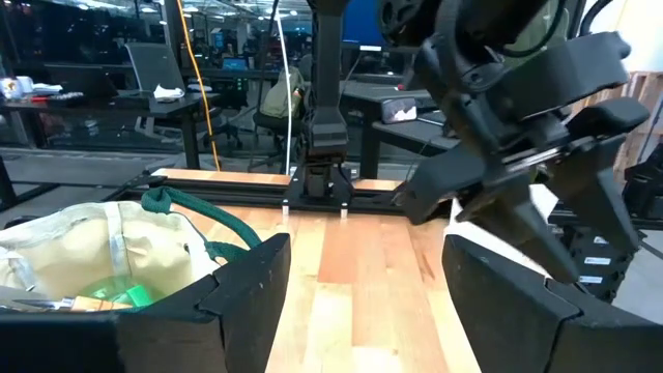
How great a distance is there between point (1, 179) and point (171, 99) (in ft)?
4.619

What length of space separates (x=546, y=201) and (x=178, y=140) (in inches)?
114.65

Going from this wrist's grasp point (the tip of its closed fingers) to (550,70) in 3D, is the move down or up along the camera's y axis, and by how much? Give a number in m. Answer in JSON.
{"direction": "up", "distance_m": 0.092}

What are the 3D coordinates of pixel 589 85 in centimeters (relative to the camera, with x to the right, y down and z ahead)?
(14.9, -6.1, 19.3)

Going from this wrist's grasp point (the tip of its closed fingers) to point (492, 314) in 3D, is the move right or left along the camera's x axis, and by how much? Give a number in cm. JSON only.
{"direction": "right", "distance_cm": 2.7}

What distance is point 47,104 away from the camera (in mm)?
1783

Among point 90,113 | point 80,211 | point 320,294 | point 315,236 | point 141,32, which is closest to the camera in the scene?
point 80,211

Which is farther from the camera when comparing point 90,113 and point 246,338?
point 90,113

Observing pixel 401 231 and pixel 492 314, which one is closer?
pixel 492 314

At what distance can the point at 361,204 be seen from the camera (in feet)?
2.108

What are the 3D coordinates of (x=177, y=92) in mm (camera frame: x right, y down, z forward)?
(-1046, -647, 2223)

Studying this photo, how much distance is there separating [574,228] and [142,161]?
3539mm

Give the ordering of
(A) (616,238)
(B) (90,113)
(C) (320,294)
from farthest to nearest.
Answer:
1. (B) (90,113)
2. (C) (320,294)
3. (A) (616,238)

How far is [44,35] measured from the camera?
10.449ft

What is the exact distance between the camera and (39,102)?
1818mm

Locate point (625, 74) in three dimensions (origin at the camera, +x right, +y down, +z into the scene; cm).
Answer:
(17.5, -6.9, 19.9)

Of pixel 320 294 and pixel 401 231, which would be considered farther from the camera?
pixel 401 231

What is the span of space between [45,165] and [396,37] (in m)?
3.877

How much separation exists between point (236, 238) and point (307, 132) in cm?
21.1

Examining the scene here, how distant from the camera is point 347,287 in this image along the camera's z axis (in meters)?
0.441

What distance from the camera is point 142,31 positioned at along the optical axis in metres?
3.328

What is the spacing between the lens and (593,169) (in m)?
0.242

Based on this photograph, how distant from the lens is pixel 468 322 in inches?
3.50

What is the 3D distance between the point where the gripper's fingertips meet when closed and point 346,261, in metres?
0.396

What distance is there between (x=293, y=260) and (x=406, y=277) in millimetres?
164

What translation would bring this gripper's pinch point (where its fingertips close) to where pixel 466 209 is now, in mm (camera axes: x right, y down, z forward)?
(84, -5, 129)

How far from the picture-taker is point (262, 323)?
7.9 cm
